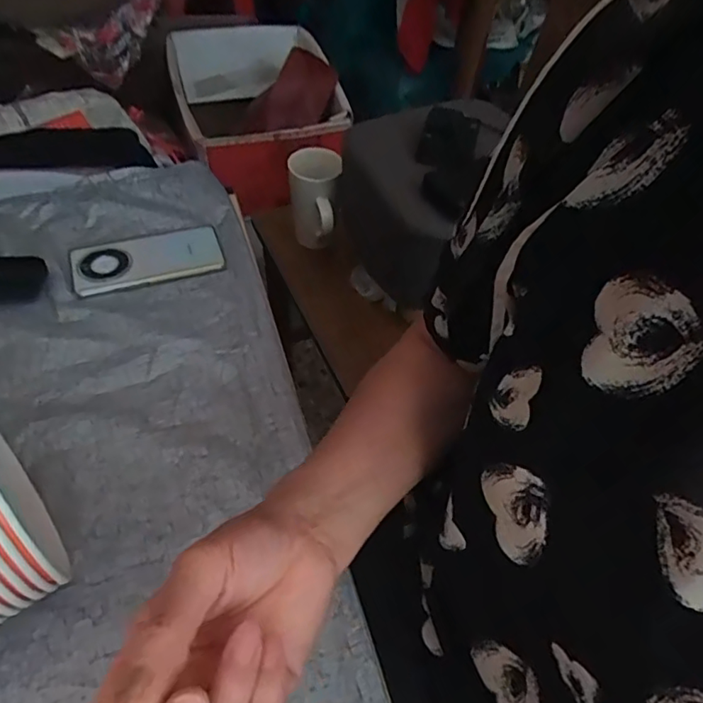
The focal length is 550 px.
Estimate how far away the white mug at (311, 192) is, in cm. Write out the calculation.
Edge pixels: (314, 146), (314, 249)
Physical size across the line of sight ≈ 16.0 cm
Size in pixels = 249 - 146 = 103 px
Distance from the camera = focal length × physical size / size in pixels = 550 × 16.0 / 103 = 85.4 cm
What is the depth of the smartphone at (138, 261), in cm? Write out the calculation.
Edge pixels: (71, 274), (220, 246)
Physical size across the line of sight ≈ 17.2 cm
Size in pixels = √((220 - 71)² + (274 - 246)²) = 152 px
Distance from the camera = focal length × physical size / size in pixels = 550 × 17.2 / 152 = 62.2 cm
